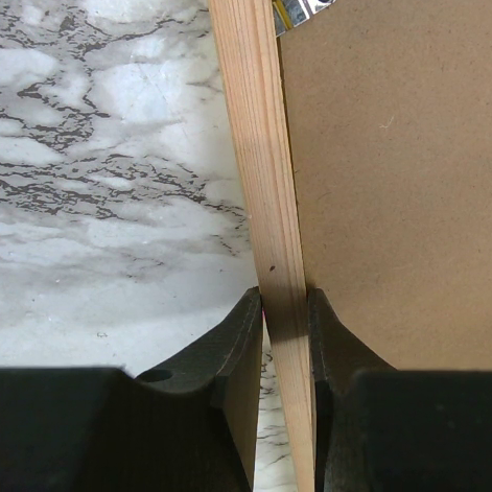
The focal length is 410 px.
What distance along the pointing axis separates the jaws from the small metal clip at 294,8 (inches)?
about 1.5 in
